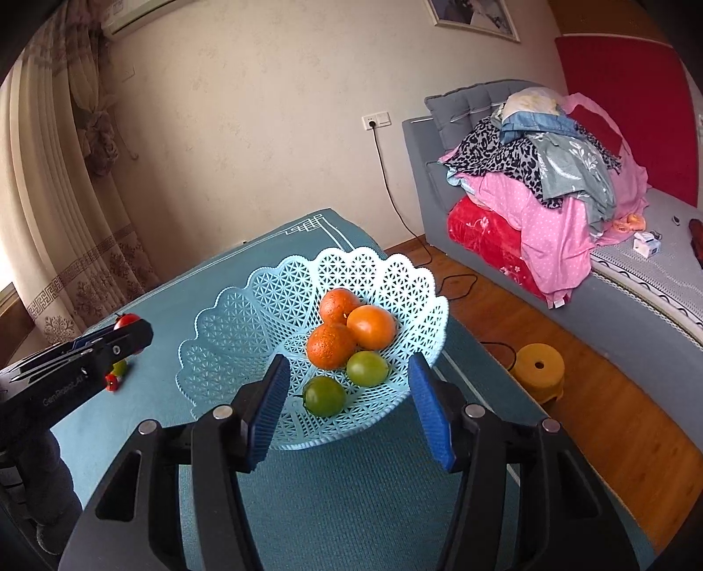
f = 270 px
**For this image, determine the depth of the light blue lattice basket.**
0.27 m

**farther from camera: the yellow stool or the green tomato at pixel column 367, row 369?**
the yellow stool

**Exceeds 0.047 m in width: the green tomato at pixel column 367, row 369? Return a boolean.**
false

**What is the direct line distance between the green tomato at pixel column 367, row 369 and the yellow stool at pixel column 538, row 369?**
0.81 m

